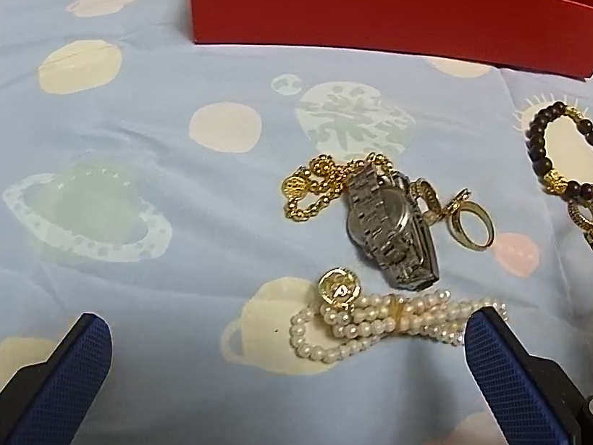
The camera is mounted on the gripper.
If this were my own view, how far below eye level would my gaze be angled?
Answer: 57 degrees
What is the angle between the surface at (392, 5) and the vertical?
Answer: 1 degree
